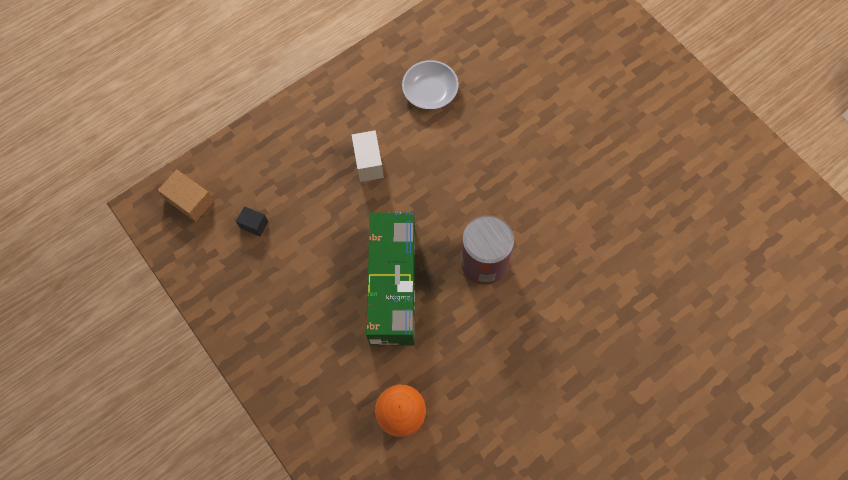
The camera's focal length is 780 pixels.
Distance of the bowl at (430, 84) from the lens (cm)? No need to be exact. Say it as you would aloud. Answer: one hundred thirty-four centimetres
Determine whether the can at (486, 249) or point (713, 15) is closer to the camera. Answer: the can at (486, 249)
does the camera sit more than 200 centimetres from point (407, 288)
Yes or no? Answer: no
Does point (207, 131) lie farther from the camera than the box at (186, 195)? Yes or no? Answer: yes
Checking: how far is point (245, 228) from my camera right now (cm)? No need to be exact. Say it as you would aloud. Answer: one hundred twenty-four centimetres
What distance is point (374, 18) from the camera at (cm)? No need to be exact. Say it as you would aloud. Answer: two hundred forty-one centimetres
